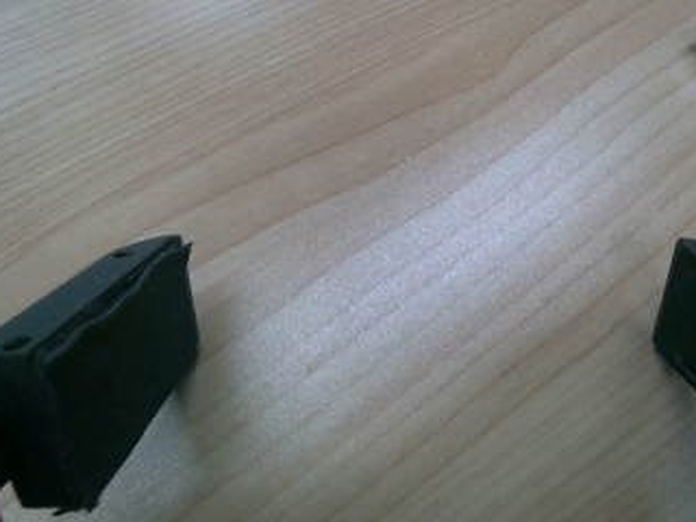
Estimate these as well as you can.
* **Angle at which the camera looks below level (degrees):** 67°
